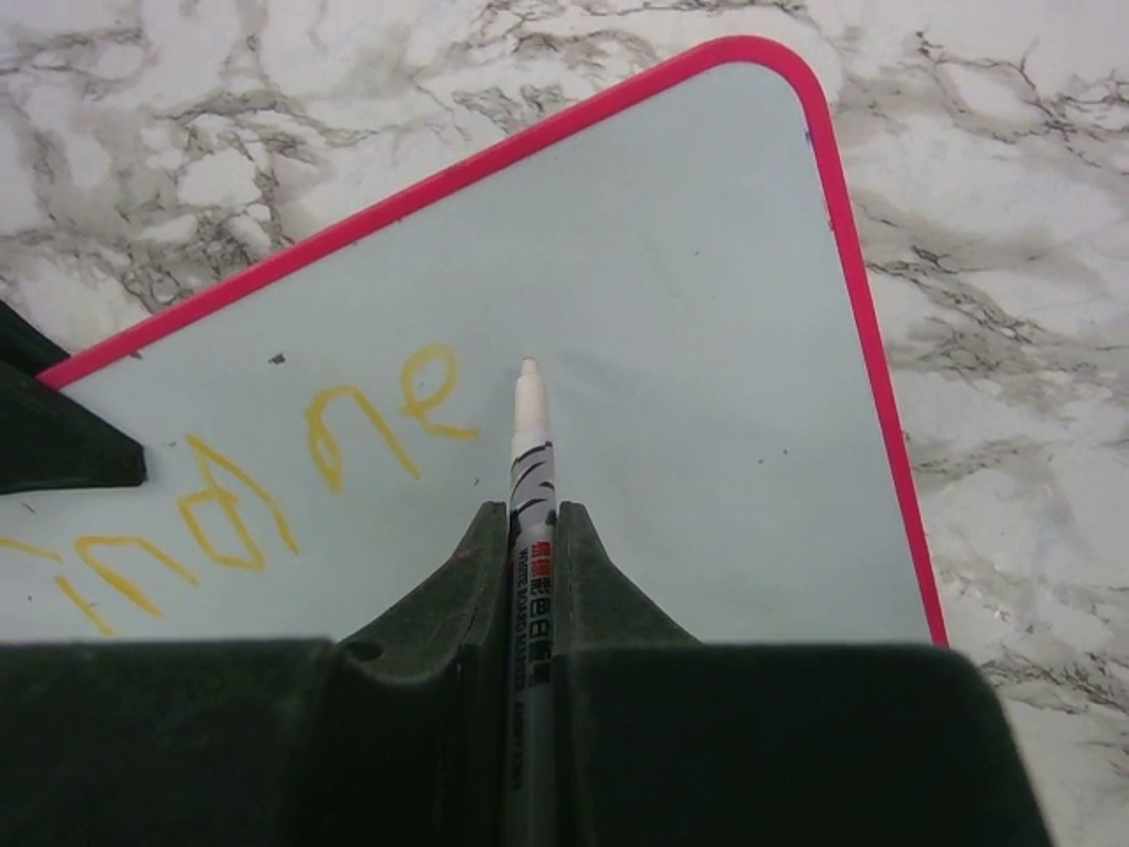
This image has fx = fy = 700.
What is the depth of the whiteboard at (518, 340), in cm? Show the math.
Physical span ≈ 22.1 cm
Opposite edges: (112, 340), (877, 340)
Span in pixels = 877 - 112 = 765 px
Distance = focal length × physical span / span in pixels = 700 × 22.1 / 765 = 20.2 cm
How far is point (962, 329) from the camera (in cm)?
33.7
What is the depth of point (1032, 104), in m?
0.347
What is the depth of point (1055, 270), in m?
0.333
